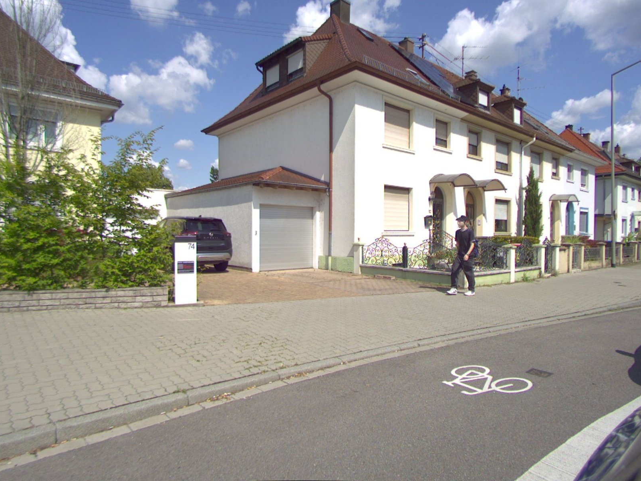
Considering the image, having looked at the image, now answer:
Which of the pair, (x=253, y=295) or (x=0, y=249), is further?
(x=253, y=295)

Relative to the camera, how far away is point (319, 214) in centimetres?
1418

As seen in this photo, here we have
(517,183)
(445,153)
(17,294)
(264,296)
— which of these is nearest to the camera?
(17,294)

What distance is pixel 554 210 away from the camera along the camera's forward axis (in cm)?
2417

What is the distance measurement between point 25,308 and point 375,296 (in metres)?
6.23

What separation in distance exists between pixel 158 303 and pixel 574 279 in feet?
39.0

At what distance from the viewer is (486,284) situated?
34.6 ft

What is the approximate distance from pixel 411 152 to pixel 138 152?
10655mm

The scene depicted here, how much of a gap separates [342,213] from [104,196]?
809 cm

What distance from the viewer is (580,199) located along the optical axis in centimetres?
2444

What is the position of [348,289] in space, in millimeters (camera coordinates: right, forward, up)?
(649, 9341, -1095)

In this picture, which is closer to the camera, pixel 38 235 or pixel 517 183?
pixel 38 235

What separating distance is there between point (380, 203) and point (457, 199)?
4980 mm

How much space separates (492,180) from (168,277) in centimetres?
1541

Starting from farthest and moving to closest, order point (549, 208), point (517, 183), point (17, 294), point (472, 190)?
point (549, 208) → point (517, 183) → point (472, 190) → point (17, 294)

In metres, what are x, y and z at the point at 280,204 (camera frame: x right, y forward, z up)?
(-1.35, 13.29, 1.15)

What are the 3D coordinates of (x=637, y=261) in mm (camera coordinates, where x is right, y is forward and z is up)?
(15897, 20684, -1019)

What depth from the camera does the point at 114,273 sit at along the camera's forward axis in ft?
21.3

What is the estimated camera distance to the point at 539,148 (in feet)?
73.7

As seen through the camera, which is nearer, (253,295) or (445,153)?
(253,295)

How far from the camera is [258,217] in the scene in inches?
490

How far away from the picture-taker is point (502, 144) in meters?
20.1

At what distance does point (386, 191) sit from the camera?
559 inches
